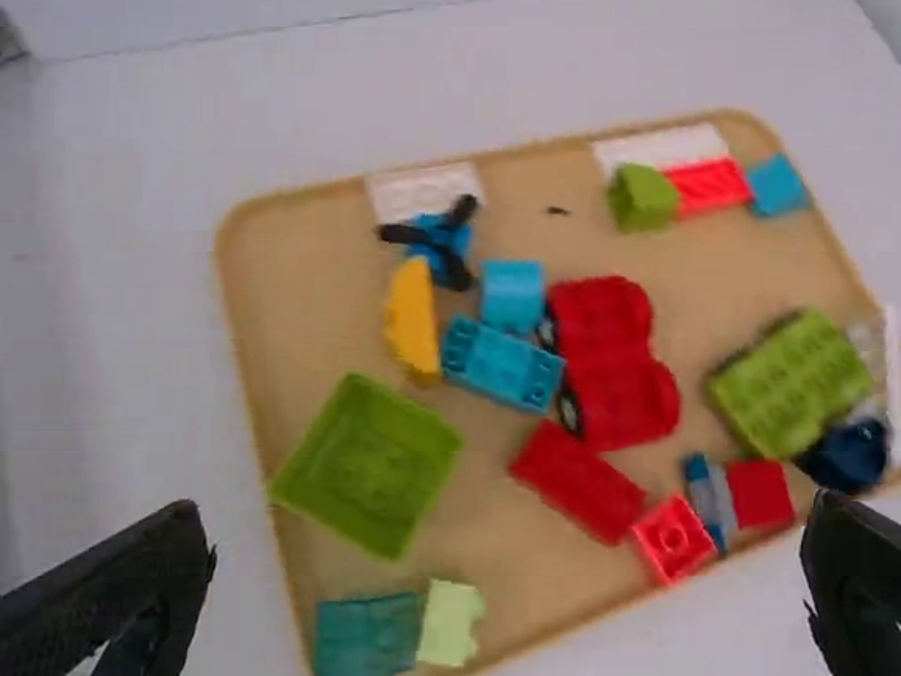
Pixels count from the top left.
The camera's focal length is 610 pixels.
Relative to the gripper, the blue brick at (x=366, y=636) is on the left.
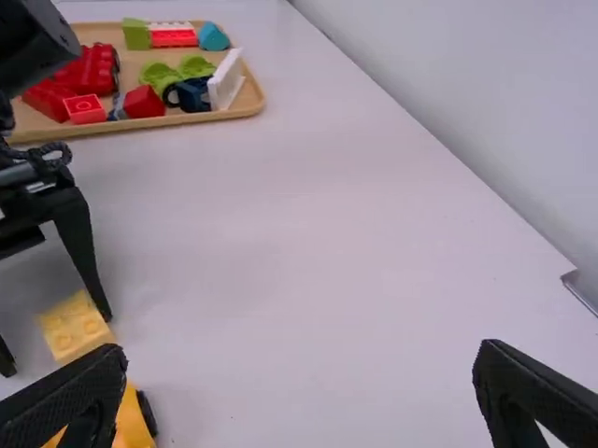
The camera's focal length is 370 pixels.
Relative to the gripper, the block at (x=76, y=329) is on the left.
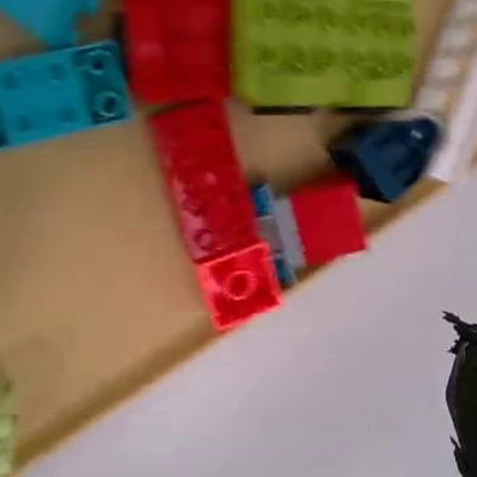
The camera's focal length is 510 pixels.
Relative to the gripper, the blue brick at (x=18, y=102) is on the left.
